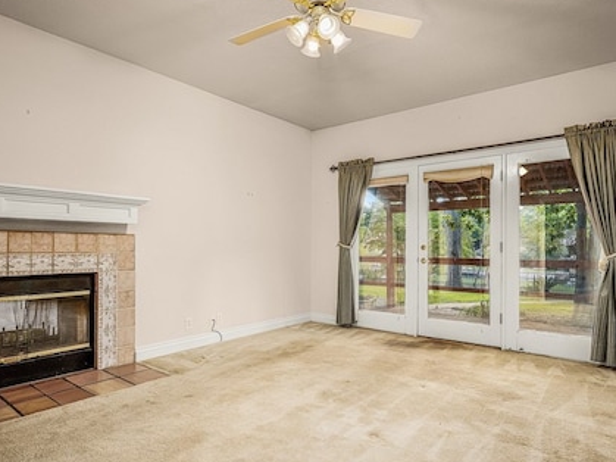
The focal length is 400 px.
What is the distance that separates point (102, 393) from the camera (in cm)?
309

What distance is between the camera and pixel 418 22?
247 cm

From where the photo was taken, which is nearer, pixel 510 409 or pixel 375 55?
pixel 510 409

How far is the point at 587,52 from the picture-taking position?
371cm

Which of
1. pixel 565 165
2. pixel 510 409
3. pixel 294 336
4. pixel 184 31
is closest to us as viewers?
pixel 510 409

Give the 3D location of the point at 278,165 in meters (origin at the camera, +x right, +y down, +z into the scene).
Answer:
(-0.41, -0.92, 5.66)

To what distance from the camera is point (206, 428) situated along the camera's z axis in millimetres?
2479

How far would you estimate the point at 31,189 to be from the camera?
3.12 m

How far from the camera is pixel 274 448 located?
2.23 metres

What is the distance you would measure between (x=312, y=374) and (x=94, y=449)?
71.4 inches

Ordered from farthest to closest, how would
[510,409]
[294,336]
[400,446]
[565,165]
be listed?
1. [294,336]
2. [565,165]
3. [510,409]
4. [400,446]

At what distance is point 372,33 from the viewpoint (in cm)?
334

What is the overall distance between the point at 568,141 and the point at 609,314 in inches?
68.2

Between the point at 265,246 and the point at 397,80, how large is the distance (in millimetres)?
2641

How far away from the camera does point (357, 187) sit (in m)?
5.57

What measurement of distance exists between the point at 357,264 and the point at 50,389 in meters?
3.85

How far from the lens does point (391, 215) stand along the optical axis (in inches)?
214

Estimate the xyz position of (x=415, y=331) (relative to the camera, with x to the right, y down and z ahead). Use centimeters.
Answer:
(140, 132, 509)

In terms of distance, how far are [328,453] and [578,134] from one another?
385 centimetres

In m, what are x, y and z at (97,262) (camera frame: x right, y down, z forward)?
(-1.96, 0.30, 3.71)

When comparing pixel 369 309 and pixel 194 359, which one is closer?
pixel 194 359

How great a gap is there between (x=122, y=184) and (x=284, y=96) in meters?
2.12

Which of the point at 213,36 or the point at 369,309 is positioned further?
the point at 369,309
